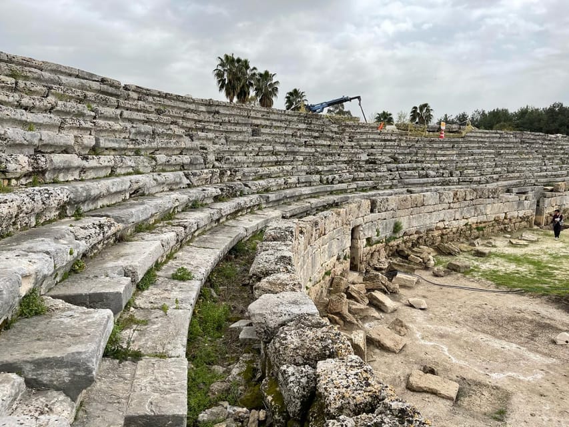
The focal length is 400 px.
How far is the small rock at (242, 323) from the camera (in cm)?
375.6
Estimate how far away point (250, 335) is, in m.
3.463
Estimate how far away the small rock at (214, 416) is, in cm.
258.6
